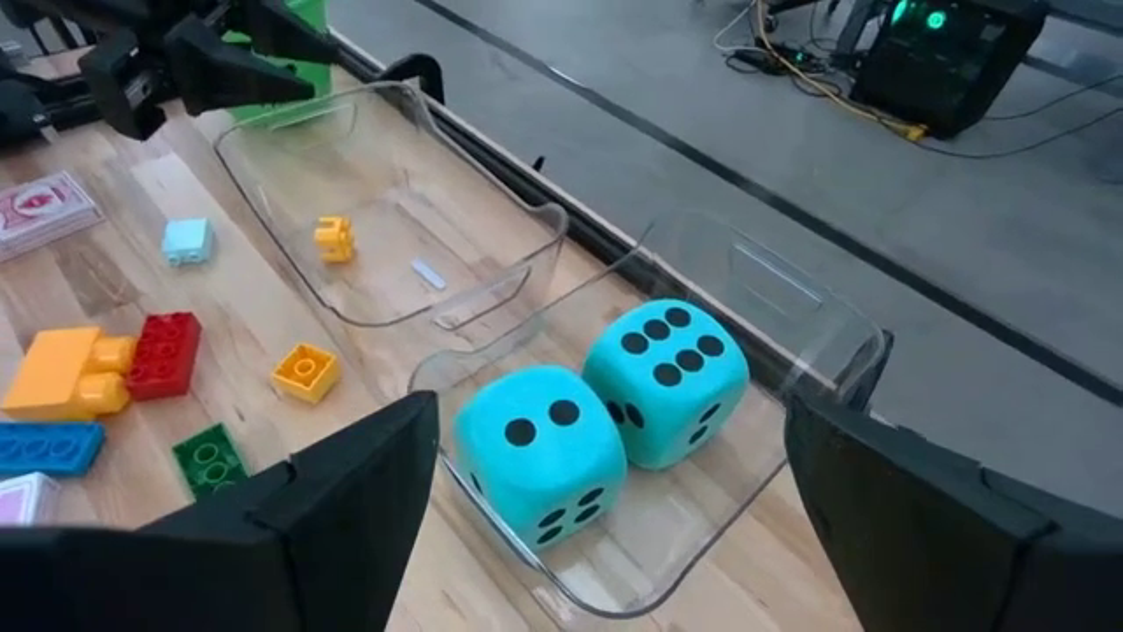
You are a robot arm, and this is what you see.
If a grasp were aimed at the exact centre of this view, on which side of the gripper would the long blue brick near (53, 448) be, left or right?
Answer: Left.
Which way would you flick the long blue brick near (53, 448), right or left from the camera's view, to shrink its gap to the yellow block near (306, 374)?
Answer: Right.
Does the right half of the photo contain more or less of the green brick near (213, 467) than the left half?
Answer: Less.
